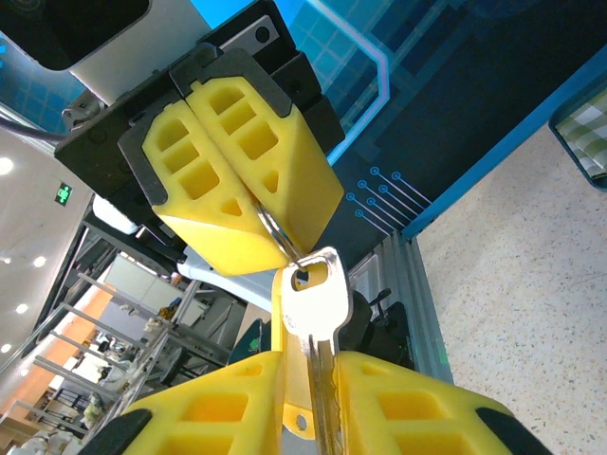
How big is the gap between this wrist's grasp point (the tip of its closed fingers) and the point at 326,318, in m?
0.013

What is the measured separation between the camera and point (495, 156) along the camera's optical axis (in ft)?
2.145

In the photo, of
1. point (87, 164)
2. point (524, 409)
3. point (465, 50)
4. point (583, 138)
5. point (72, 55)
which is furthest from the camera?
point (465, 50)

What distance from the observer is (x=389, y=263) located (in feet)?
2.383

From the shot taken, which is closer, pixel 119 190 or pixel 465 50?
pixel 119 190

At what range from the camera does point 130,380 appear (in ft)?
11.530

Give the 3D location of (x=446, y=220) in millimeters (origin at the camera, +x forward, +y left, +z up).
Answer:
(652, -249, 19)

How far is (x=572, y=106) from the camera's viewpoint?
20.35 inches

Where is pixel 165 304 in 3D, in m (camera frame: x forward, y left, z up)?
(4.446, 1.674, -0.882)

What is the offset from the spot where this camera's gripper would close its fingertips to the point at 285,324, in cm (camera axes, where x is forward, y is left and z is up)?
(0.7, 0.6, 1.0)

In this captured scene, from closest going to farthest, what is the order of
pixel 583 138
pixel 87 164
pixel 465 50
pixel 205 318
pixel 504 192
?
pixel 87 164
pixel 583 138
pixel 504 192
pixel 465 50
pixel 205 318

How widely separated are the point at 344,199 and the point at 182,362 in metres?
2.787

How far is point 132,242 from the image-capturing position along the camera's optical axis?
45.3 centimetres

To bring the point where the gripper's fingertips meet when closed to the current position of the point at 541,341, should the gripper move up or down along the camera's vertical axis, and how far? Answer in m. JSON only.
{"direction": "down", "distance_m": 0.078}

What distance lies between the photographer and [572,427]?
309 millimetres

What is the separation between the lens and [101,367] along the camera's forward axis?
4.039 metres

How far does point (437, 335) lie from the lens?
504 mm

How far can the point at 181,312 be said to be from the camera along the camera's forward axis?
380.4 cm

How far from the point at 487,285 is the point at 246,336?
0.701 m

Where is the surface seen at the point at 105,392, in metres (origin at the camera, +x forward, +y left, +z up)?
(3.600, 1.950, -1.584)

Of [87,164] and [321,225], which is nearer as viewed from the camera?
[321,225]

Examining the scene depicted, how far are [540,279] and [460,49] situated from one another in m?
0.395

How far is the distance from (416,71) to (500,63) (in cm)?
13.4

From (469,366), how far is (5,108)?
0.947 metres

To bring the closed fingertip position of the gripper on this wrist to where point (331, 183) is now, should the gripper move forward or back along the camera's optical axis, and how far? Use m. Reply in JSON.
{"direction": "forward", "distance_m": 0.023}

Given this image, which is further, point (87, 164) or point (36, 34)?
point (87, 164)

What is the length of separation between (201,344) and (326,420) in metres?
4.029
